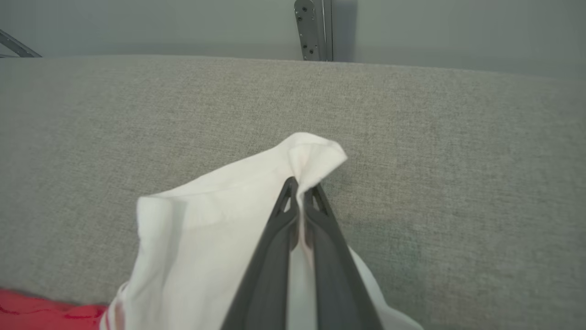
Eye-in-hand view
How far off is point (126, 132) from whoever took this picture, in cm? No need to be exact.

I'd estimate 17 centimeters.

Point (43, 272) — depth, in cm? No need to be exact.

Estimated at 13 centimeters.

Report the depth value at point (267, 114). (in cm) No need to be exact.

The depth is 16 centimeters.

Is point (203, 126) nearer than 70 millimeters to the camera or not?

No.

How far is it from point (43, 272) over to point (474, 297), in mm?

250 millimeters

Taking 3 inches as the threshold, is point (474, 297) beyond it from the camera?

Yes.

